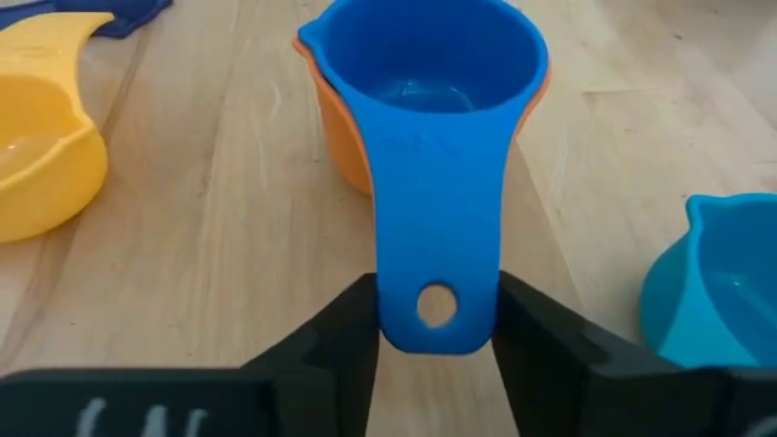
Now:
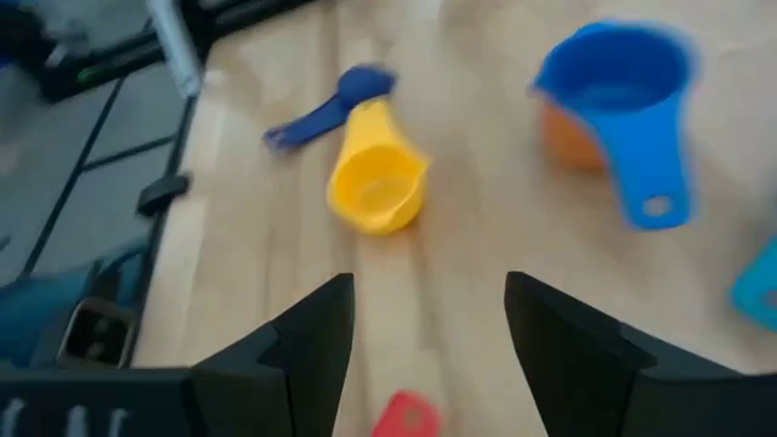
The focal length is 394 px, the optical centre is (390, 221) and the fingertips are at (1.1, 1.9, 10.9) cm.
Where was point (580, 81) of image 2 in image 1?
[388, 68]
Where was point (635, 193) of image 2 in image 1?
[401, 268]
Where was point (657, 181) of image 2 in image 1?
[446, 251]
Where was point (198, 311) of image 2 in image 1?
out of view
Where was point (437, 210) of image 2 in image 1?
[122, 218]
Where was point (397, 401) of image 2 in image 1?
out of view
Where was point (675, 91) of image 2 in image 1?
[511, 99]
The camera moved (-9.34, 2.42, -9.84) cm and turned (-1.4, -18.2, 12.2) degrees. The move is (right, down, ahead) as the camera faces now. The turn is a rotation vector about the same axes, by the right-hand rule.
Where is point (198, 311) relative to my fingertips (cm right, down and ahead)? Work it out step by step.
Same point in image 1: out of view, so can't triangulate
Depth by eye ~ 29.2 cm
Right of the camera = (x - centre x) * depth / focal length = (198 - 390) * 29.2 / 394 = -14.2 cm
Down from the camera = (y - centre y) * depth / focal length = (311 - 221) * 29.2 / 394 = 6.7 cm
Offset = (right, down, depth) - fingertips = (-14.2, 6.7, 29.2) - (1.1, 1.9, 10.9) = (-15.3, 4.8, 18.3) cm
Between the fingers? no
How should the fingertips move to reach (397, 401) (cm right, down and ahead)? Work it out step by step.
Same point in image 1: out of view, so can't triangulate
Depth by eye ~ 21.1 cm
Right of the camera = (x - centre x) * depth / focal length = (397 - 390) * 21.1 / 394 = 0.4 cm
Down from the camera = (y - centre y) * depth / focal length = (401 - 221) * 21.1 / 394 = 9.6 cm
Offset = (right, down, depth) - fingertips = (0.4, 9.6, 21.1) - (1.1, 1.9, 10.9) = (-0.7, 7.7, 10.2) cm
Between the fingers? no
